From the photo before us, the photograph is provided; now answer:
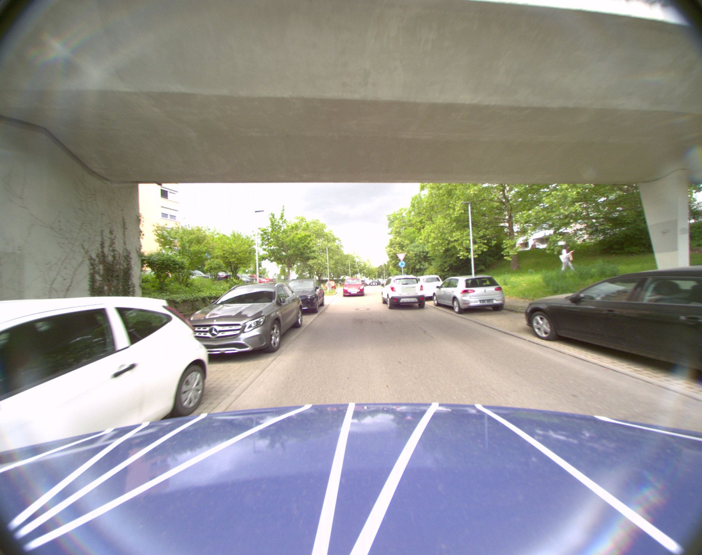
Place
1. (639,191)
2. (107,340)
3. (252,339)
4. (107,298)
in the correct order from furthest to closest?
(639,191) → (107,298) → (252,339) → (107,340)

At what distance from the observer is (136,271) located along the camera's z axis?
814 cm

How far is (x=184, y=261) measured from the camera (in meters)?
12.1

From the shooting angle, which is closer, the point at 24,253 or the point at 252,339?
the point at 252,339

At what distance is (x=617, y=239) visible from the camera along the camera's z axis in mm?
20383

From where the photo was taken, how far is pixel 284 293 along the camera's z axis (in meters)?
7.30

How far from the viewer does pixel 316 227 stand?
62316 millimetres

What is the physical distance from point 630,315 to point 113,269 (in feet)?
38.6

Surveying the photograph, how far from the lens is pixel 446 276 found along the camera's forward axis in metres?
27.6

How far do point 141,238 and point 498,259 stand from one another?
3241 centimetres

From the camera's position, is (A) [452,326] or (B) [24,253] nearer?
(B) [24,253]

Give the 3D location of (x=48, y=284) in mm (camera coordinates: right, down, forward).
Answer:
(-6818, 105, 5536)

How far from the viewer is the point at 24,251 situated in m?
5.09

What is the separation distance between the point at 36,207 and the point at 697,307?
1154cm

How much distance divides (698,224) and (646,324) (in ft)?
90.4

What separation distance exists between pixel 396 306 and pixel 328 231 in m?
62.6

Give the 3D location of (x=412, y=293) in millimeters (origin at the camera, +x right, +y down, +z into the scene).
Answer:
(2723, 583, 11179)

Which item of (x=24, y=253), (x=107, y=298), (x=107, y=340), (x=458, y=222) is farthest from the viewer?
(x=458, y=222)

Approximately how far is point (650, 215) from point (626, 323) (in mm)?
9446

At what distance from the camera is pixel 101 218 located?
695 centimetres

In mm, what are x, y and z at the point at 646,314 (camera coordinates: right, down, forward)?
(4133, 476, 3465)

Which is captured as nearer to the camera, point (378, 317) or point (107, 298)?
point (107, 298)

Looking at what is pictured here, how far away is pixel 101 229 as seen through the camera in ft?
22.8
